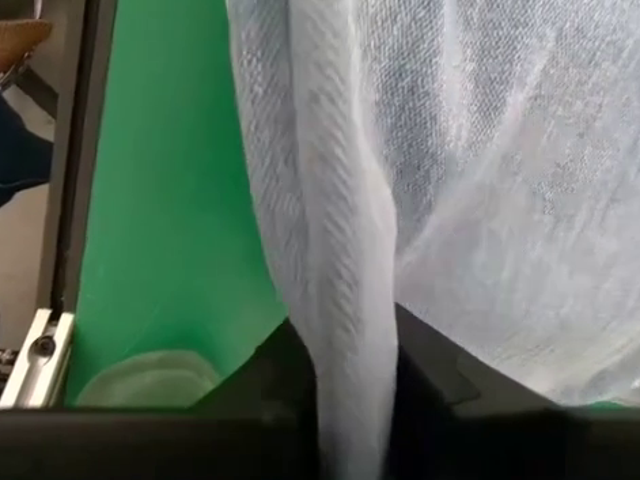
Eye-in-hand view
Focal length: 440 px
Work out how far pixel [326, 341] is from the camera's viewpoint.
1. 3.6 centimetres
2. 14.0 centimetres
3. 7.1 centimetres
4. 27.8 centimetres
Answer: 3
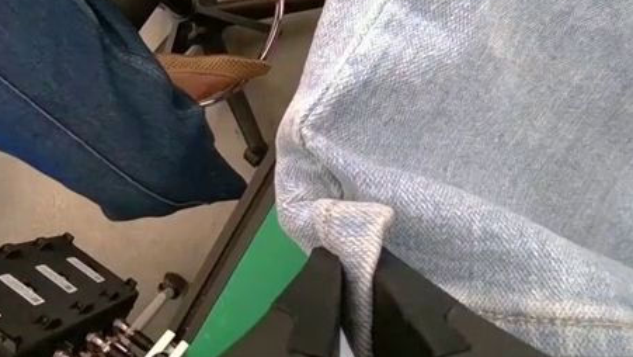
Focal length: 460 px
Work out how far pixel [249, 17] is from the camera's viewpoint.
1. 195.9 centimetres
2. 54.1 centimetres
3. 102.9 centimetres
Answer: 3
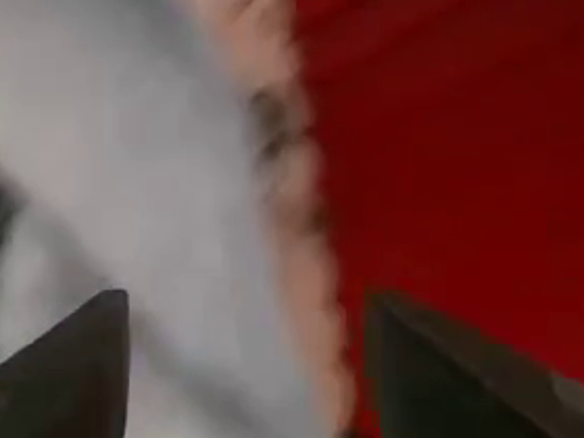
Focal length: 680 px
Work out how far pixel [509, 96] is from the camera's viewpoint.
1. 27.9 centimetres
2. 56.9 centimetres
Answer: 1
